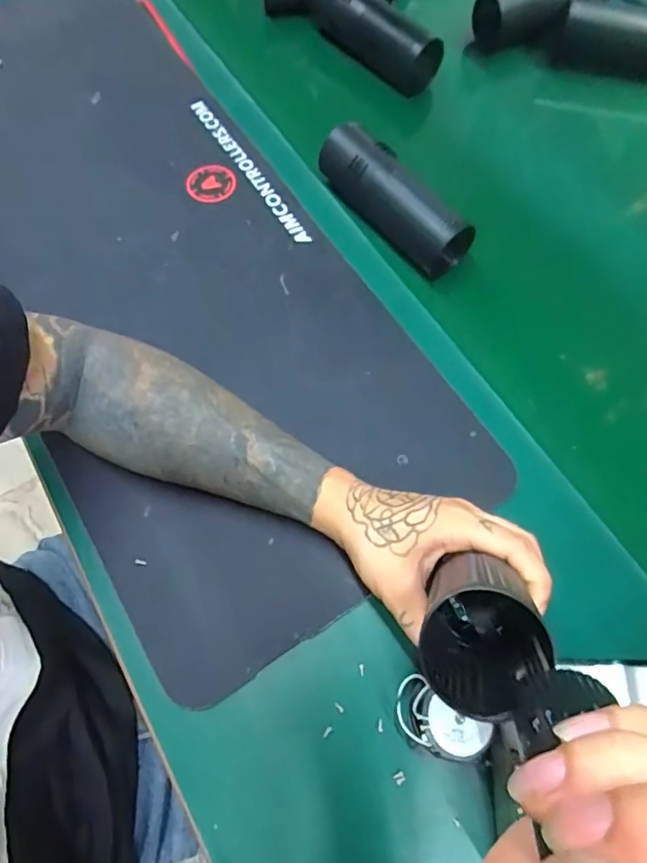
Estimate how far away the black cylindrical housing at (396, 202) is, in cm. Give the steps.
Edges: (326, 137), (460, 260)
Real size ≈ 17.2 cm
Size in the image = √((460 − 326)² + (260 − 137)²) = 182 px
Focal length ≈ 530 px
Depth = focal length × real size / size in the image = 530 × 17.2 / 182 = 50.1 cm
